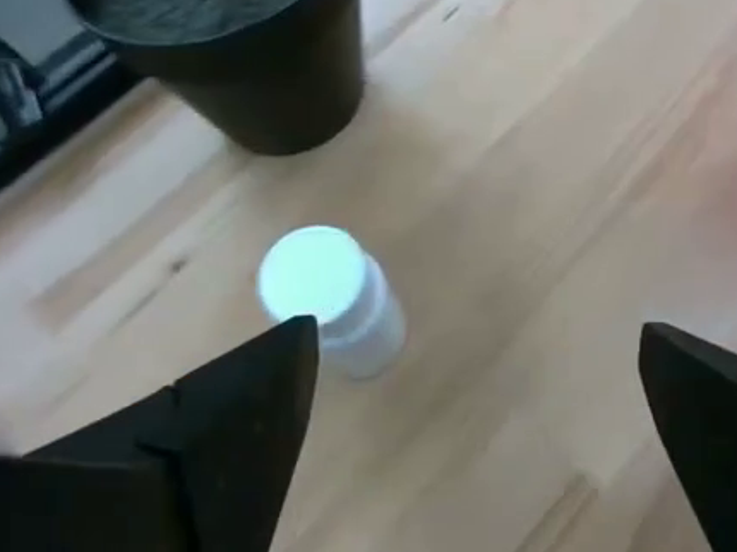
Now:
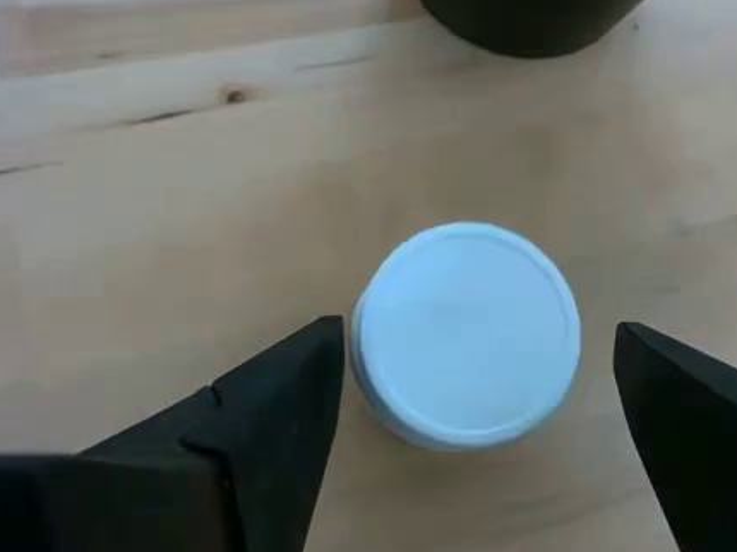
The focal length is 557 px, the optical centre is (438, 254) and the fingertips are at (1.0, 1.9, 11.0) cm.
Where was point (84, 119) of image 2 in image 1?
[104, 330]
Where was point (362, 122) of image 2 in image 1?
[254, 235]
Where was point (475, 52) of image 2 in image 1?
[295, 157]
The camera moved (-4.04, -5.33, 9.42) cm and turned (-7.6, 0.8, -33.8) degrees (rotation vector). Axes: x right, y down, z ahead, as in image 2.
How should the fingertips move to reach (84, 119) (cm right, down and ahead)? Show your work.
Same point in image 1: (104, 330)
Lens distortion: small
Without the rotation = (104, 330) rotated by (7.6, -0.8, 33.8) degrees = (125, 55)
Parallax in y = 55 - 119 = -64 px
Pixels from centre = 55 - 254 = -199 px
Depth = (focal length * move down - pixels from centre * move ahead) / parallax = (557 * (-5.33) - (-199) * 9.42) / (-64) = (-2968.81 - (-1874.58)) / (-64) = -1094.23 / (-64) = 17.1 cm
Right of the camera = (x - centre x) * depth / focal length = (84 - 438) * 17.1 / 557 = -10.9 cm
Down from the camera = (y - centre y) * depth / focal length = (119 - 254) * 17.1 / 557 = -4.1 cm
Offset = (right, down, depth) - fingertips = (-10.9, -4.1, 17.1) - (1.0, 1.9, 11.0) = (-11.9, -6.0, 6.1) cm
Between the fingers? no
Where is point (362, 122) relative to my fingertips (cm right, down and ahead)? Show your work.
Same point in image 1: (254, 235)
Lens distortion: small
Without the rotation = (254, 235) rotated by (7.6, -0.8, 33.8) degrees = (306, 59)
Parallax in y = 59 - 122 = -63 px
Pixels from centre = 59 - 254 = -195 px
Depth = (focal length * move down - pixels from centre * move ahead) / parallax = (557 * (-5.33) - (-195) * 9.42) / (-63) = (-2968.81 - (-1836.9)) / (-63) = -1131.91 / (-63) = 18.0 cm
Right of the camera = (x - centre x) * depth / focal length = (362 - 438) * 18.0 / 557 = -2.5 cm
Down from the camera = (y - centre y) * depth / focal length = (122 - 254) * 18.0 / 557 = -4.3 cm
Offset = (right, down, depth) - fingertips = (-2.5, -4.3, 18.0) - (1.0, 1.9, 11.0) = (-3.5, -6.2, 7.0) cm
Between the fingers? no
